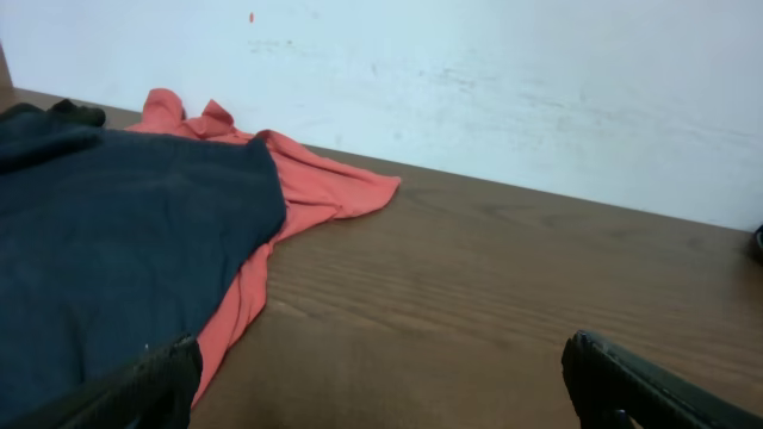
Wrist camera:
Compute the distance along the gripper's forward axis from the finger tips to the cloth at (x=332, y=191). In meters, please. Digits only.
0.373
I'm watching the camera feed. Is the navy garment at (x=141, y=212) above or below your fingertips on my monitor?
above
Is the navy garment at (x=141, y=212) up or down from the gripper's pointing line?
down
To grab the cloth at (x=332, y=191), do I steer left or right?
left
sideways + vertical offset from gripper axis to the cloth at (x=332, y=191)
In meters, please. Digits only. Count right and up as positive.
-0.066, -0.112
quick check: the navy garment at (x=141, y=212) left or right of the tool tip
left
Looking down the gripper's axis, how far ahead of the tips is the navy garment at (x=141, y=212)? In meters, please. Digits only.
0.213
